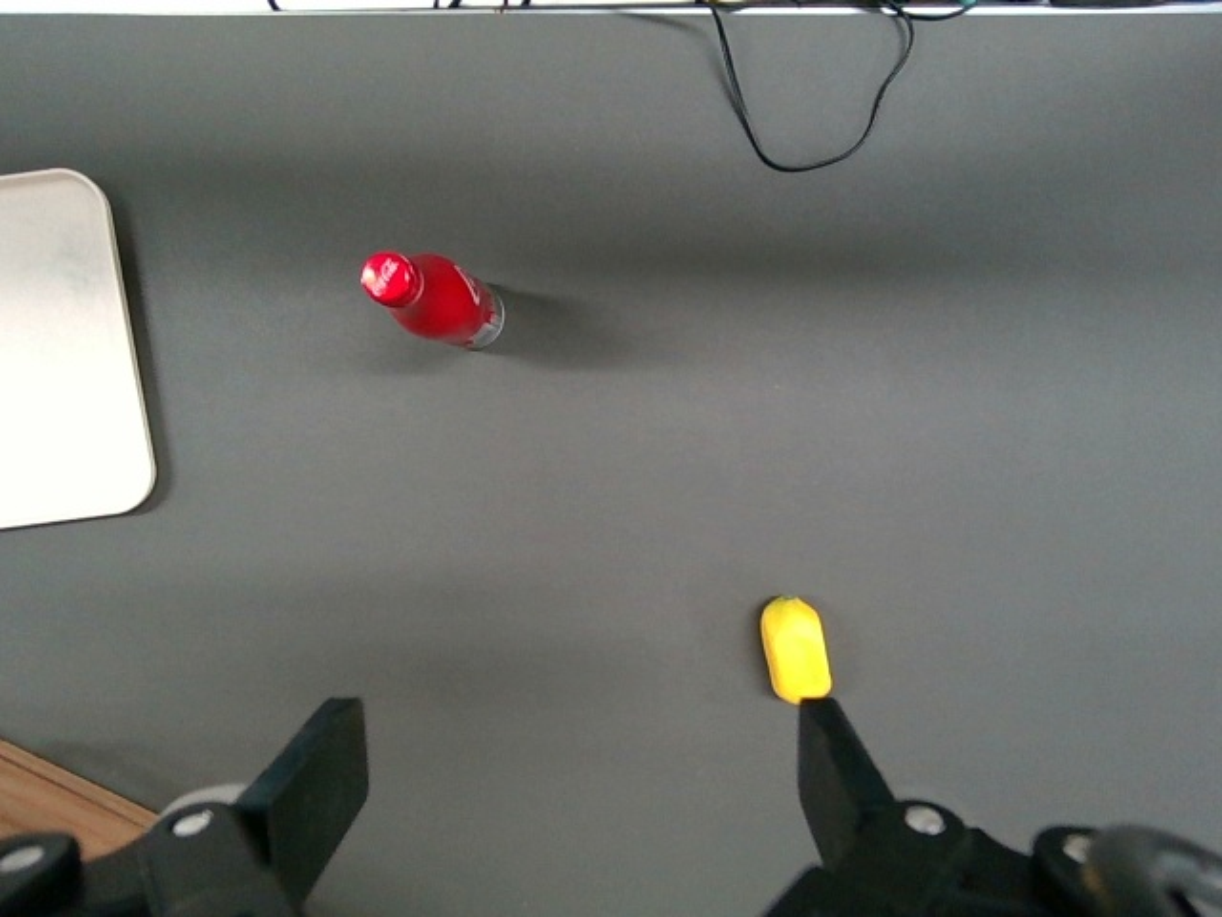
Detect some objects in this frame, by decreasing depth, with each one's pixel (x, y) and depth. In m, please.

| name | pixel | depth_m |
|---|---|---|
| yellow plastic object | [795, 650] | 0.578 |
| red bottle | [428, 295] | 0.425 |

